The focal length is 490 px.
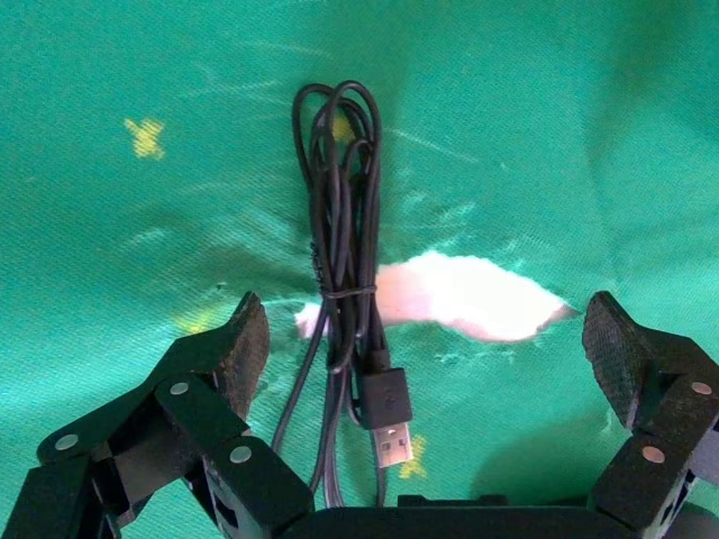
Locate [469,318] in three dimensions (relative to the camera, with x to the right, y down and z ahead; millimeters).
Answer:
(39, 18, 174)

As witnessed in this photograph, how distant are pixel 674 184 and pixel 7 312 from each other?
0.24 metres

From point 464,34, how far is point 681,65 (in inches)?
3.49

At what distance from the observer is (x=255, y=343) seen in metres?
0.13

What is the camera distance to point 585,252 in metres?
0.18

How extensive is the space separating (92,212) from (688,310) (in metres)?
0.22

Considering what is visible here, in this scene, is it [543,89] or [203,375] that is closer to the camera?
[203,375]

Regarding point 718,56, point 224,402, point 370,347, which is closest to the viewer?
point 224,402

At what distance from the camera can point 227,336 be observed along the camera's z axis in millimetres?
123

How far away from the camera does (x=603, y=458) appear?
17.6 centimetres

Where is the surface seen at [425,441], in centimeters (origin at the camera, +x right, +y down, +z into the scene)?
(2.3, 6.1, 17.2)

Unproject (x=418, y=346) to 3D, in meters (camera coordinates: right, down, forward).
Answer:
(0.021, 0.027, 0.172)

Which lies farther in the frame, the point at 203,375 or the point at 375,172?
the point at 375,172

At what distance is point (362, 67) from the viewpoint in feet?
0.57

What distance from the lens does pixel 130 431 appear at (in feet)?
0.32

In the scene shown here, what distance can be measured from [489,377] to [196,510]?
109 mm

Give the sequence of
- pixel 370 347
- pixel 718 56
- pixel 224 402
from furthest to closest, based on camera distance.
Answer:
pixel 718 56 → pixel 370 347 → pixel 224 402

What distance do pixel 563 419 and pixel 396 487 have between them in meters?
0.07

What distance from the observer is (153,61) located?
167 mm

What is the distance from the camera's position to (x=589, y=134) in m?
0.18

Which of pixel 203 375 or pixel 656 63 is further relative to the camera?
pixel 656 63

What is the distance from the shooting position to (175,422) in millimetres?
94

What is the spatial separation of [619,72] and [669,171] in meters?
0.04
